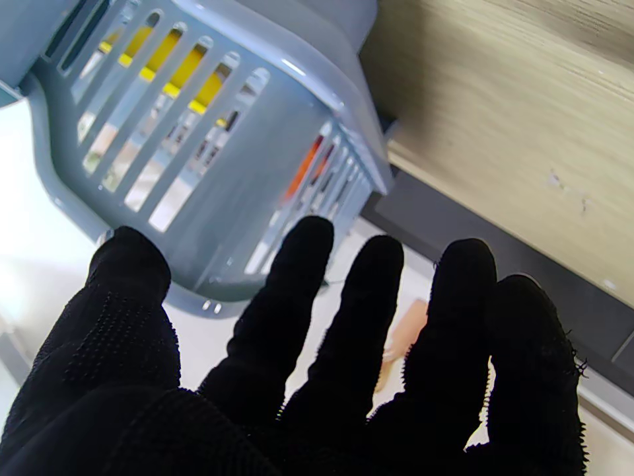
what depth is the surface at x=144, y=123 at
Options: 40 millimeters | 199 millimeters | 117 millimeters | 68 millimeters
199 millimeters
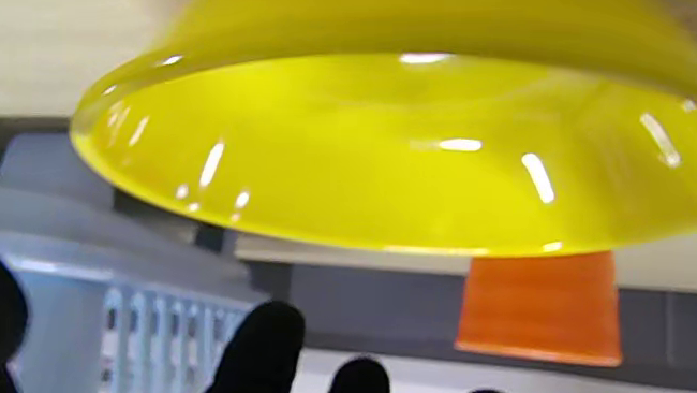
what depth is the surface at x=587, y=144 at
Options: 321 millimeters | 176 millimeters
176 millimeters
